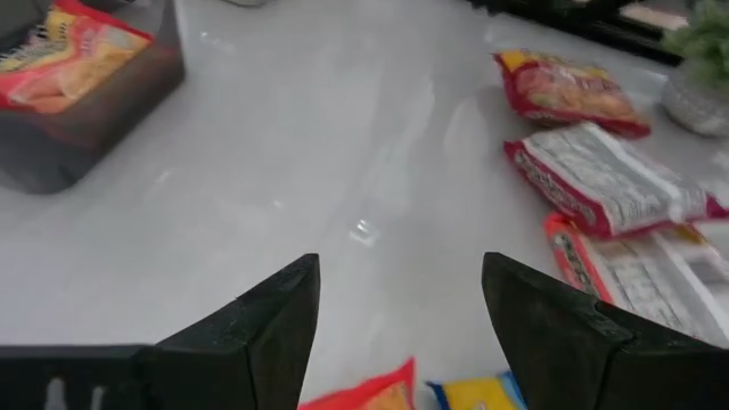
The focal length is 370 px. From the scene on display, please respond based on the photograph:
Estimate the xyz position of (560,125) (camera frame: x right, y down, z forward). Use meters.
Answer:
(0.184, -0.079, 0.349)

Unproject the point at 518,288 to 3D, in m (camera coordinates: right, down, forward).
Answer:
(0.034, 0.018, 0.084)

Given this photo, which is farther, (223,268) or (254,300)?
(223,268)

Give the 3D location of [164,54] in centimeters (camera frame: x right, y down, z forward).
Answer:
(-17.6, -13.4, 31.8)

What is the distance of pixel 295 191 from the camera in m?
0.296

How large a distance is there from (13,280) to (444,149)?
0.331 meters

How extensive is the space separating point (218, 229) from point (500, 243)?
0.709 ft

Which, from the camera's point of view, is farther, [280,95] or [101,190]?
[280,95]

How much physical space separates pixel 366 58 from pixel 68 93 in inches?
10.76

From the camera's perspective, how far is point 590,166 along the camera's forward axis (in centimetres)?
29.0

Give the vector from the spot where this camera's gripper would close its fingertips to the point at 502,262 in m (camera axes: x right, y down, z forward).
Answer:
(0.025, -0.005, -0.014)

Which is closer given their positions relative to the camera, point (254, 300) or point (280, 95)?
point (254, 300)

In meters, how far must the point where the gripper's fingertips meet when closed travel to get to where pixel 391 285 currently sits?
0.155

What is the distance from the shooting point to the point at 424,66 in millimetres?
415

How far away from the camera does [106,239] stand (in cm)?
25.3

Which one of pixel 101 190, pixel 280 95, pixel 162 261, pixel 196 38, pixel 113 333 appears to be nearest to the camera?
pixel 113 333

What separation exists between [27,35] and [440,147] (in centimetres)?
36.7

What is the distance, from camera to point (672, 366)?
0.047 metres

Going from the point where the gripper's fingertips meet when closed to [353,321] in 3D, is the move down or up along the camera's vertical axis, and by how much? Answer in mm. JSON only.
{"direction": "down", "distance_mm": 55}

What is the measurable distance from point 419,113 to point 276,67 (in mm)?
156

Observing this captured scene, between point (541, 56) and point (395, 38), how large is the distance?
167 millimetres

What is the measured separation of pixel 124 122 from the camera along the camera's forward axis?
0.986ft

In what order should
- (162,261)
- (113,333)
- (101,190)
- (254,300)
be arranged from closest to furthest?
(254,300) < (113,333) < (162,261) < (101,190)

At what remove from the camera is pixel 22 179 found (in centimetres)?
24.4

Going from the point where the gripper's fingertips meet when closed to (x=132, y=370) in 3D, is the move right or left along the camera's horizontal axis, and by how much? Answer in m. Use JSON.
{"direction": "left", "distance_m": 0.033}

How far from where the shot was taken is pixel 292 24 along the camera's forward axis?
43.0 centimetres

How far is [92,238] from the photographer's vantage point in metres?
0.252
